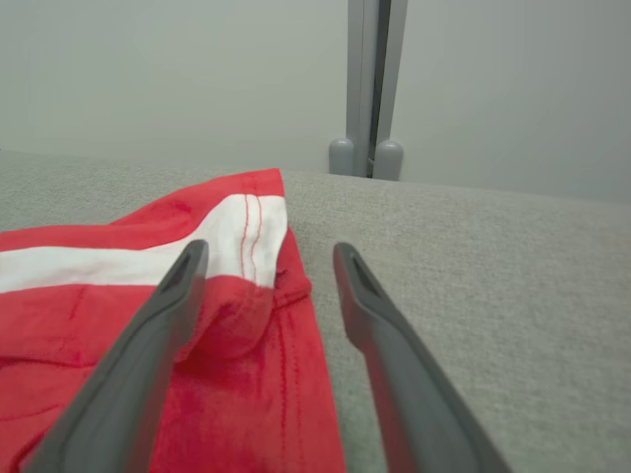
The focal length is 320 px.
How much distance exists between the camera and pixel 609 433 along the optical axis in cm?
11.3

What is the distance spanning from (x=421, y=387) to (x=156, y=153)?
698mm

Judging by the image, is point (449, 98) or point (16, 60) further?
point (16, 60)

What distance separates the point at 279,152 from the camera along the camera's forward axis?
1.825 ft

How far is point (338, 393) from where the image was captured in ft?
0.40

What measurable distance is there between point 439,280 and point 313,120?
15.74 inches

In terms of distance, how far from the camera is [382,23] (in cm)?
40.1

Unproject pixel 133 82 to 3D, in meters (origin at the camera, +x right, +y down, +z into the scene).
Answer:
(-0.325, -0.277, 0.529)

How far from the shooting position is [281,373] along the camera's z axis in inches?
4.65

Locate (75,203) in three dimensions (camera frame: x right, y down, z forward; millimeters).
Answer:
(-180, -25, 218)

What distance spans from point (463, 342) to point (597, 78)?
16.42 inches

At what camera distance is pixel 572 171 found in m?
0.46

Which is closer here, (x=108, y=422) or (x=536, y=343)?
(x=108, y=422)

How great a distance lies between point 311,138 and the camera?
524 mm

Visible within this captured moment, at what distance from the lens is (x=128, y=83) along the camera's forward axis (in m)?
0.53

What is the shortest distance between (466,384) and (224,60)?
506 millimetres

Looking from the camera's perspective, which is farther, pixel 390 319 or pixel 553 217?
pixel 553 217

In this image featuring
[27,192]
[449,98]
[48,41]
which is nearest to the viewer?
[27,192]

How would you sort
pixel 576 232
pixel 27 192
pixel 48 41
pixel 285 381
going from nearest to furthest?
pixel 285 381 → pixel 576 232 → pixel 27 192 → pixel 48 41

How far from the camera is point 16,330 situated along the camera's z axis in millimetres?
104

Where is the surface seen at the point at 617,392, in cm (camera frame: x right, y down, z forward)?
(10.7, 5.6, 12.3)

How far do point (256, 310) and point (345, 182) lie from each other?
0.16 meters

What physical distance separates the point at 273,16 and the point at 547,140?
39.0 cm
